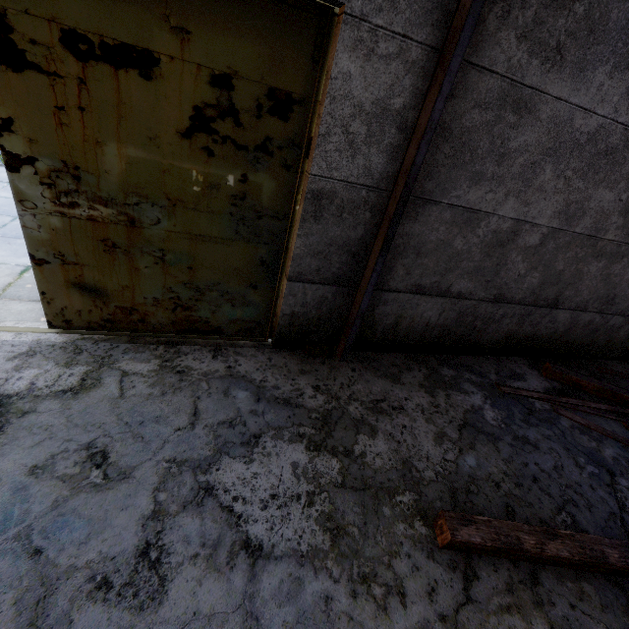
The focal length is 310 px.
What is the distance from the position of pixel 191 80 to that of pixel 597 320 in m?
7.81

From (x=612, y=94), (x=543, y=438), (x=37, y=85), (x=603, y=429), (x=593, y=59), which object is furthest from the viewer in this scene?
(x=603, y=429)

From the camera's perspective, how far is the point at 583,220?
4.66 meters

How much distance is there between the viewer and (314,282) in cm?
425

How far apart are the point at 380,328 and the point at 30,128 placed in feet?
15.3

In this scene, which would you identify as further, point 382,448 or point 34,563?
point 382,448

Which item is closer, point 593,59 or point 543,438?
point 593,59

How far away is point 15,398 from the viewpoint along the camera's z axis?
3.19 metres

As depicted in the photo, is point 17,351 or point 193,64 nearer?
point 193,64

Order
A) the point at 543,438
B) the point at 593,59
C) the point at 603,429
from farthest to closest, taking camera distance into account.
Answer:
the point at 603,429 > the point at 543,438 > the point at 593,59

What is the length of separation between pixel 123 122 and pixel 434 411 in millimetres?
4993

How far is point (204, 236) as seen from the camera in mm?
3789

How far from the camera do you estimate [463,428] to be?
4.32 meters

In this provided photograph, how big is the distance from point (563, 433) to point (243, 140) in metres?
5.93

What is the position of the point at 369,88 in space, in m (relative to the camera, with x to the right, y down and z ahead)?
(0.54, -2.23, 3.10)

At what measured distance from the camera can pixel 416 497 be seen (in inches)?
131

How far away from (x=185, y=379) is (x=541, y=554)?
409cm

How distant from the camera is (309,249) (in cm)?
395

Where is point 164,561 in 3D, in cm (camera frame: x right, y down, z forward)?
(-115, 189, 241)

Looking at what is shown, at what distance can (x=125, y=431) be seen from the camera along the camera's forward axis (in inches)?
125

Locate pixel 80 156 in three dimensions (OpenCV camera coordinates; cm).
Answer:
(-230, -155, 308)

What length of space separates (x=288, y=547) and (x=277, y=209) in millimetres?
3445

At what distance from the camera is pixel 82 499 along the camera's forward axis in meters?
2.61
